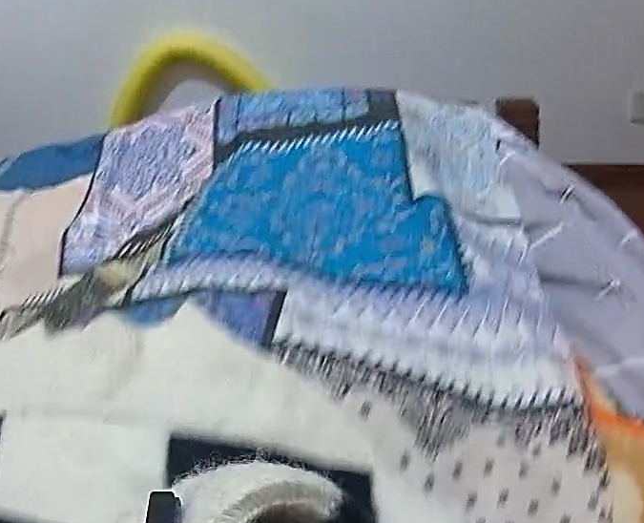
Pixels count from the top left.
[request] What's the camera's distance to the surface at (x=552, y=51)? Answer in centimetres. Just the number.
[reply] 145.5
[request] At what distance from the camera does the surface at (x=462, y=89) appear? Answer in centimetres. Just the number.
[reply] 152.5
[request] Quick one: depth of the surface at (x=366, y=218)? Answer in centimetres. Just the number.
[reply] 57.0
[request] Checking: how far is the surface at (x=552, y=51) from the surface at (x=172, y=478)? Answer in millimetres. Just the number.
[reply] 1554
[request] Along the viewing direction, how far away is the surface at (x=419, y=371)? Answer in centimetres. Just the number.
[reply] 38.0
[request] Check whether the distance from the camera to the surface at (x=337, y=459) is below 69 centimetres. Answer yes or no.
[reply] Yes
